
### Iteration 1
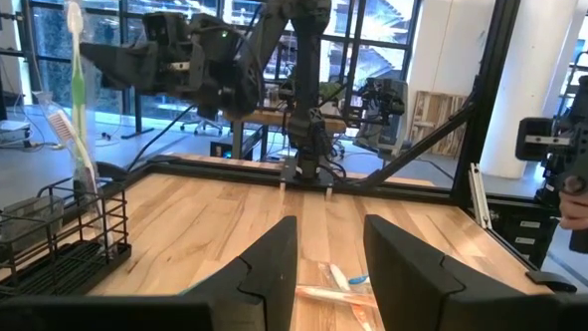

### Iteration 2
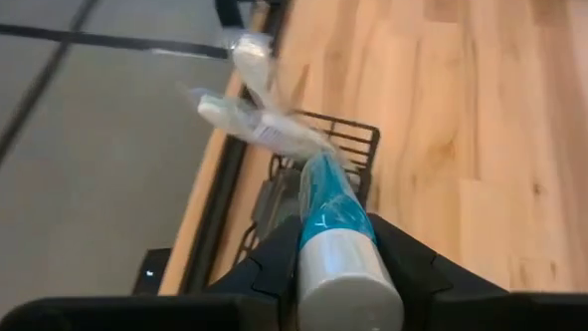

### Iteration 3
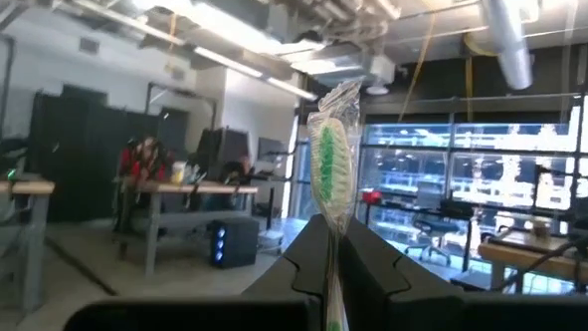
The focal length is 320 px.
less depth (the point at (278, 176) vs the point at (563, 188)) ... the point at (563, 188)
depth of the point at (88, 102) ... 153.0in
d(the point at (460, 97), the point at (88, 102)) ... 180.9in
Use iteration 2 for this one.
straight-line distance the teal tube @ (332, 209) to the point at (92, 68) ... 71.7in
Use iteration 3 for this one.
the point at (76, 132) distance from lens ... 149.9in
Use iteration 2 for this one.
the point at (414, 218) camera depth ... 12.0in
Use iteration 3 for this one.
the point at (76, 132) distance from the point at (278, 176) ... 95.7in
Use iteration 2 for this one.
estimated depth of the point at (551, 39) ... 14.5in
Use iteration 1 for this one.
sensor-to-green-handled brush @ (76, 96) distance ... 14.2in
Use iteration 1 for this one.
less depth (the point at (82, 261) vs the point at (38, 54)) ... the point at (82, 261)
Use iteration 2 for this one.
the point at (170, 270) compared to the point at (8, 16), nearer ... the point at (170, 270)
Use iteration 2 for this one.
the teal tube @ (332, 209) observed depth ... 3.5in
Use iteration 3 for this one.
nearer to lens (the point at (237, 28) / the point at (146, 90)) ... the point at (237, 28)
